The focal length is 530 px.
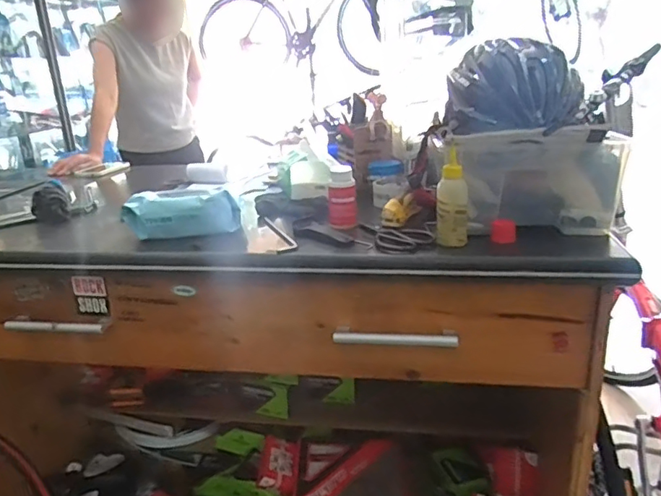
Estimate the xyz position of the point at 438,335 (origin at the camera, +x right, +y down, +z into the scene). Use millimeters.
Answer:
(161, 132, 792)

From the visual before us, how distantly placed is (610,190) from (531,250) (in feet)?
0.514

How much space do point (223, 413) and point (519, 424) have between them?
0.664m

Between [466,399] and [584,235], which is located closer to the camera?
[584,235]

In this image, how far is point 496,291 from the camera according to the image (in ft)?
2.476

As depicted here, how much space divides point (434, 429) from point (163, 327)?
0.645m

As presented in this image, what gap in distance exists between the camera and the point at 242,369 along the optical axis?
89.9 centimetres

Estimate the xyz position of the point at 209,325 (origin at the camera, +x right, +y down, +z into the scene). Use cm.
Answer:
(-20.1, 12.9, 86.9)

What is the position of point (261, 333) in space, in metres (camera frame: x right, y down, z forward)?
(-0.112, 0.139, 0.857)

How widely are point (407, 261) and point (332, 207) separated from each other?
0.180 metres

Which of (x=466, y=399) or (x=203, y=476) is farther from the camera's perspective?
(x=203, y=476)

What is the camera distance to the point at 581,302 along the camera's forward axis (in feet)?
2.442

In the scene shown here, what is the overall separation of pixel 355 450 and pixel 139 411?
583 millimetres

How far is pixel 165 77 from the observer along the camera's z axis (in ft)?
6.659

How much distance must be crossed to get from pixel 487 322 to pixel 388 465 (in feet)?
1.979

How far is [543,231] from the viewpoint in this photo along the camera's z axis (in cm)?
83.9

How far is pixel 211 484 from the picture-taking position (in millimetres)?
1266

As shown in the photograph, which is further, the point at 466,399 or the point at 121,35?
the point at 121,35

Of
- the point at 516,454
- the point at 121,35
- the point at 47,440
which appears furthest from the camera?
the point at 121,35

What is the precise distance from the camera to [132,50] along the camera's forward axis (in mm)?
1914

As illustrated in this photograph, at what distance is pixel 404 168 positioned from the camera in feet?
3.495

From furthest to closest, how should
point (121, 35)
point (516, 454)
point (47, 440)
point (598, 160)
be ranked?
point (121, 35) > point (47, 440) > point (516, 454) > point (598, 160)

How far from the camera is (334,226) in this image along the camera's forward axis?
0.873 metres
